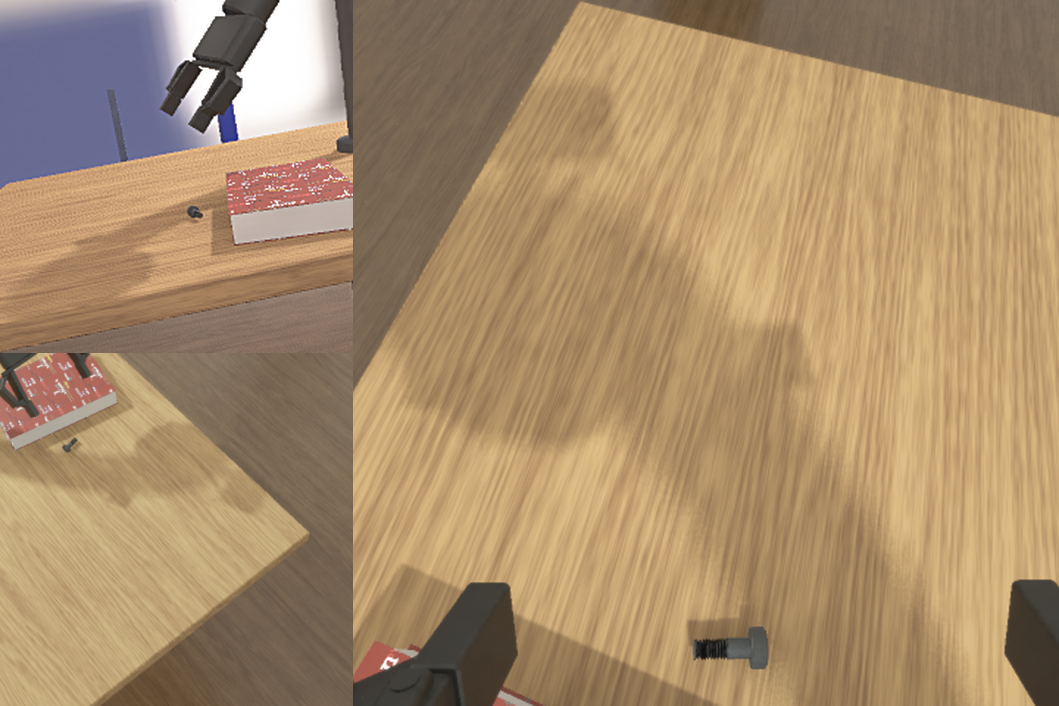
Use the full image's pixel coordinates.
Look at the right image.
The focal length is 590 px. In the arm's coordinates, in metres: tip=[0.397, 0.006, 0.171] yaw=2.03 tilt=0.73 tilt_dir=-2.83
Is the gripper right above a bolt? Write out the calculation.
Bolt: at (735, 647)
Where the gripper would land if lowered vertically: (711, 640)
Error right in the picture ≈ 0.010 m
Error up in the picture ≈ -0.003 m
Picture right, in the arm's axes = (cos(yaw), sin(yaw)) = (cos(2.03), sin(2.03)) = (-0.443, 0.896)
Picture up, in the arm's axes = (-sin(yaw), cos(yaw)) = (-0.896, -0.443)
Move = error right * picture right + error up * picture up = 0.010 * (-0.443, 0.896) + (-0.003) * (-0.896, -0.443) = (-0.002, 0.010) m
Target = tip + move = (0.397, 0.006) + (-0.002, 0.010) = (0.395, 0.016) m
Distance to move = sqrt((-0.002)^2 + 0.010^2) = 0.010 m
Lined up (within 0.02 m)? 0.010 < 0.02, so yes
